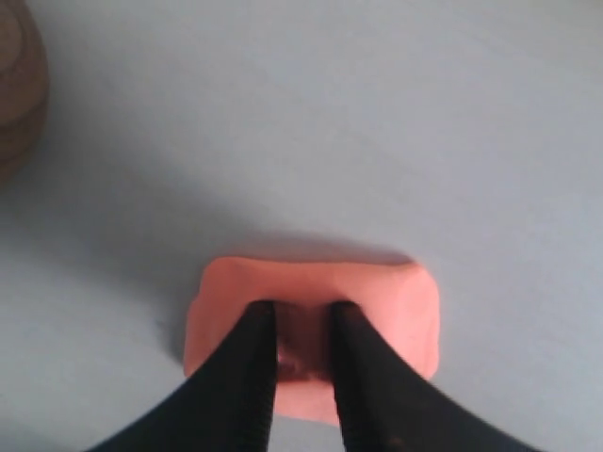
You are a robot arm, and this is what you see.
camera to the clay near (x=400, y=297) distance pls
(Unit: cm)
11.3 centimetres.
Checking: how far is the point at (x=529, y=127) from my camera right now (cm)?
11.1 centimetres.
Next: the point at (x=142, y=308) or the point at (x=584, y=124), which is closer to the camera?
The point at (x=584, y=124).
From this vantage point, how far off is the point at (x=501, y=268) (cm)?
12.0 centimetres.
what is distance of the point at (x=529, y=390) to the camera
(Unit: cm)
12.7 centimetres.
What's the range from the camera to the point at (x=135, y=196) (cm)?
12.4 centimetres.
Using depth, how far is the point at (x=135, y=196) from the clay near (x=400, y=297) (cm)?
7.4 centimetres.
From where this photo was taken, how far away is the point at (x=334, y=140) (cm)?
11.6 centimetres.
